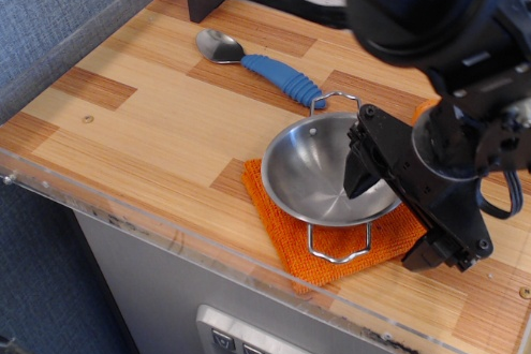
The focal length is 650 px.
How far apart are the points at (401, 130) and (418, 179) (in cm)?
3.7
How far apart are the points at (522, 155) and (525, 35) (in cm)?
8.2
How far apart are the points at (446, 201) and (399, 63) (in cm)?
16.6
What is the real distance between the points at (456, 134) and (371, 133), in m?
0.079
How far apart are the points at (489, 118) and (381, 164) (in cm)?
12.6
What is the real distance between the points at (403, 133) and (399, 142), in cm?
0.6
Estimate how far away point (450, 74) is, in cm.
22.3
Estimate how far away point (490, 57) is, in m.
0.214
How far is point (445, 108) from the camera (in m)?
0.283
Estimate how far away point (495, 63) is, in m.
0.213
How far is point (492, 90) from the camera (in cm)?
22.0
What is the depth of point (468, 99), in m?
0.223
